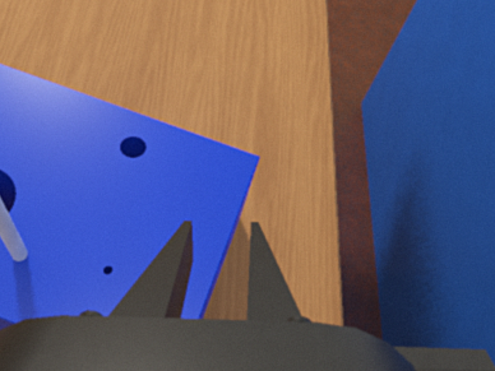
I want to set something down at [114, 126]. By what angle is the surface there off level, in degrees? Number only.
0
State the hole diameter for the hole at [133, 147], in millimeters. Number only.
13
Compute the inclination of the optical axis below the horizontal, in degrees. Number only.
58
